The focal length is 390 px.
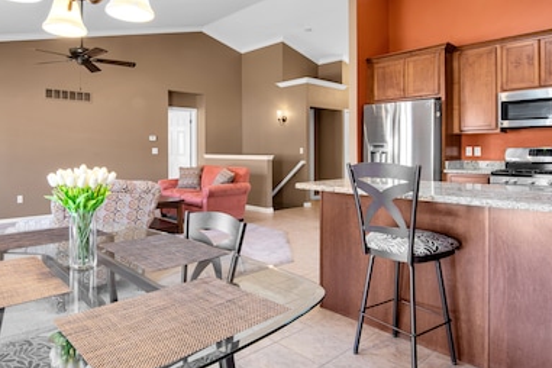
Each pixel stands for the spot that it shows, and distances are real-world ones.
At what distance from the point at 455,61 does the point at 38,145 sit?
19.4 feet

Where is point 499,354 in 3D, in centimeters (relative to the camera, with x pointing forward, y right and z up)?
(222, 110, -84)

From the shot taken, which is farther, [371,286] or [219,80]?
[219,80]

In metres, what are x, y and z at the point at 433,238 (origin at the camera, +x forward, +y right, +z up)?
(2.17, 0.79, -0.27)

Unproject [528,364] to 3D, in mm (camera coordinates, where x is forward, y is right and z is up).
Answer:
(2144, 1188, -850)

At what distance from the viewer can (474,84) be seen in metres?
4.49

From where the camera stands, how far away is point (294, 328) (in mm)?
2621

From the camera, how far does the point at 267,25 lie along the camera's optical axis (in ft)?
23.3

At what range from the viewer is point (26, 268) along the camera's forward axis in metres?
1.46

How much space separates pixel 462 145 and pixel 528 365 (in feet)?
10.5

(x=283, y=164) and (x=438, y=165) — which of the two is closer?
(x=438, y=165)

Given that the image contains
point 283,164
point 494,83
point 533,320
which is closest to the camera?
point 533,320

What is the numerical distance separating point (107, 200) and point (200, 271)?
2.31 metres

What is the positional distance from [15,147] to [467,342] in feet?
20.0

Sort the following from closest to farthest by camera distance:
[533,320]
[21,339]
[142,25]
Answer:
1. [21,339]
2. [533,320]
3. [142,25]

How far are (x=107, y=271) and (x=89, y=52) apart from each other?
3456 mm

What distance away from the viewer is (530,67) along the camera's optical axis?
4.13 m

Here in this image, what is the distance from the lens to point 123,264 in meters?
1.62

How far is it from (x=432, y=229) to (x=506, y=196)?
17.9 inches

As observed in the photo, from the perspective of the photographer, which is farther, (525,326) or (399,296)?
(399,296)

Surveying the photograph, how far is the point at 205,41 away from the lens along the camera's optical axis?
763cm

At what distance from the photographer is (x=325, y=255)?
292 centimetres

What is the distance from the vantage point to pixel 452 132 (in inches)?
183
